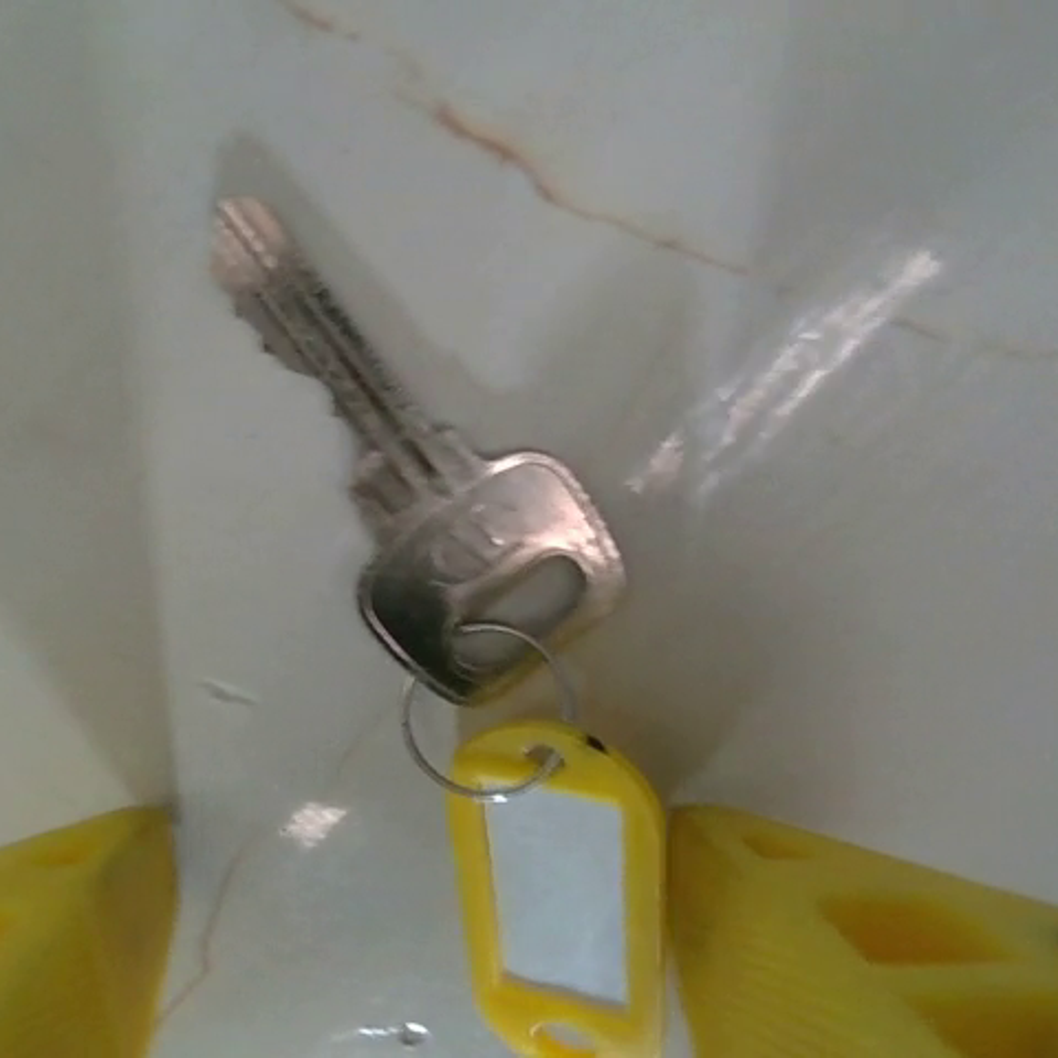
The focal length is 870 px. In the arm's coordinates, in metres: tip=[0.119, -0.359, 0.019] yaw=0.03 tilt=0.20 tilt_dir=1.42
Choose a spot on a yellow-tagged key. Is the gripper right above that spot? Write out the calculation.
Yellow-tagged key: pixel (435, 519)
Spot straight below the gripper: (416, 839)
Error right in the image ≈ 0.002 m
Error up in the image ≈ 0.037 m
Image right, in the arm's axes = (cos(yaw), sin(yaw)) = (cos(0.03), sin(0.03)) = (1.000, 0.030)
Image up, in the arm's axes = (-sin(yaw), cos(yaw)) = (-0.030, 1.000)
Move = error right × image right + error up × image up = 0.002 × (1.000, 0.030) + 0.037 × (-0.030, 1.000) = (0.001, 0.037) m
New position = tip + move = (0.119, -0.359) + (0.001, 0.037) = (0.120, -0.322) m
Distance to move = √(0.001² + 0.037²) = 0.037 m
Lined up (within 0.02 m)? 0.037 ≥ 0.02, so no
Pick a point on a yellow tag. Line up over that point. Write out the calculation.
Yellow tag: pixel (560, 893)
Spot straight below the gripper: (416, 839)
Error right in the image ≈ 0.015 m
Error up in the image ≈ -0.003 m
Image right, in the arm's axes = (cos(yaw), sin(yaw)) = (cos(0.03), sin(0.03)) = (1.000, 0.030)
Image up, in the arm's axes = (-sin(yaw), cos(yaw)) = (-0.030, 1.000)
Move = error right × image right + error up × image up = 0.015 × (1.000, 0.030) + (-0.003) × (-0.030, 1.000) = (0.015, -0.003) m
New position = tip + move = (0.119, -0.359) + (0.015, -0.003) = (0.134, -0.362) m
Distance to move = √(0.015² + (-0.003)²) = 0.015 m
Lined up before moving (within 0.02 m)? 0.015 < 0.02, so yes
